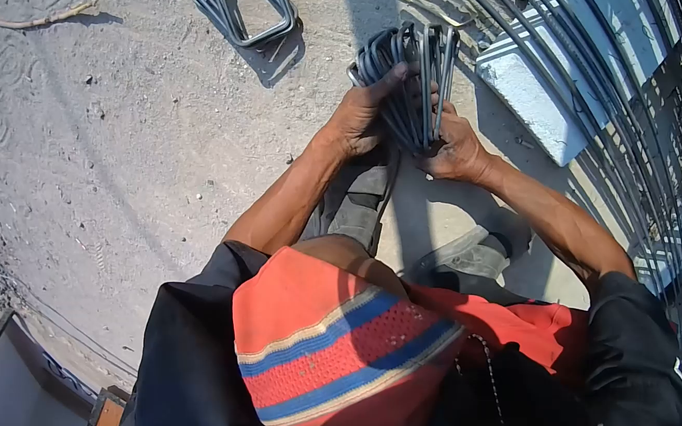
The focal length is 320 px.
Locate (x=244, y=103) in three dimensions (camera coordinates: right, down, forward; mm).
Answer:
(-141, -153, 427)

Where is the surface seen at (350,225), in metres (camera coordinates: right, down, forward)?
(0.012, 0.016, 0.437)

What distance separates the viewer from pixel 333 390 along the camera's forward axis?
106 mm

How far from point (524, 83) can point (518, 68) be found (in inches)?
0.87

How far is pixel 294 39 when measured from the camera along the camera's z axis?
371 millimetres

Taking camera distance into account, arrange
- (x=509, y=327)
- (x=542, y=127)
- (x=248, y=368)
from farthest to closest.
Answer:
(x=542, y=127), (x=509, y=327), (x=248, y=368)

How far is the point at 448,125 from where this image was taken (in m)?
0.352

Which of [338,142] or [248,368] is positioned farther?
[338,142]

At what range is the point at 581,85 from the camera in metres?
0.302

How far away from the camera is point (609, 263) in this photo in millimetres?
255

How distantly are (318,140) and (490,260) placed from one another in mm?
344

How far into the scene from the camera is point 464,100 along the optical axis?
1.346 feet

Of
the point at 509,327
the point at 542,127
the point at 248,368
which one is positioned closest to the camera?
the point at 248,368

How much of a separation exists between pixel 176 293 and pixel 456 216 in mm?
461

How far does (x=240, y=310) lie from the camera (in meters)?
0.166

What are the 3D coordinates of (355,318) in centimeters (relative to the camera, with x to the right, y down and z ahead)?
(0.5, 3.9, 11.3)

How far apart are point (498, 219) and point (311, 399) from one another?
0.488m

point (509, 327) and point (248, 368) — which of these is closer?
point (248, 368)

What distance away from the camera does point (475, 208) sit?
20.17 inches

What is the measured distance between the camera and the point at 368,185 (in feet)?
1.392

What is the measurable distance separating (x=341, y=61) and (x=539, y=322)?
418mm

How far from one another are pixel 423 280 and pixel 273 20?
1.668 ft

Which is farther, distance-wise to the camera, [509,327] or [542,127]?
[542,127]
